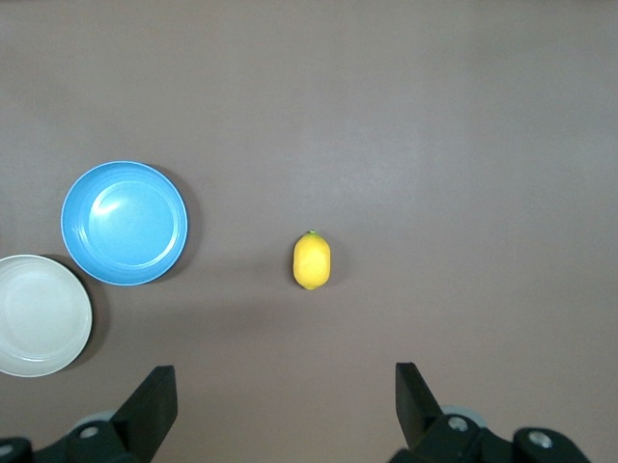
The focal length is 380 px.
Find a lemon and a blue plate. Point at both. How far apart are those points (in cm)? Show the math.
Lemon: at (312, 250), depth ~ 56.8 cm
Blue plate: at (123, 221), depth ~ 60.4 cm
Offset in the image plane ~ 31.1 cm
Depth offset = 60.4 - 56.8 = 3.6 cm
Total distance = sqrt(offset in the image plane**2 + depth offset**2) = sqrt(31.1**2 + 3.6**2) = 31.3 cm
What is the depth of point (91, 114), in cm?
59.9
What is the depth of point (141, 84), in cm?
59.9
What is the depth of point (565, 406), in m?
0.65
